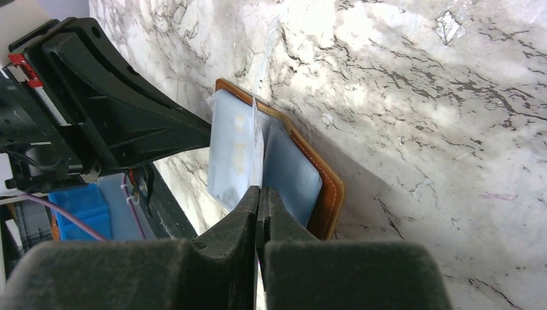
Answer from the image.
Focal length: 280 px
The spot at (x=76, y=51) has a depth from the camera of 16.8 cm.
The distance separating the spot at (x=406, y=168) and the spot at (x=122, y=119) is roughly 19.0 cm.
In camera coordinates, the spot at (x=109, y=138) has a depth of 20.5 cm.
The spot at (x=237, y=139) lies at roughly 19.5 cm from the camera.
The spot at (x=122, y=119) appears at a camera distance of 20.3 cm.
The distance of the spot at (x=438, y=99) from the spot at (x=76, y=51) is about 19.9 cm.
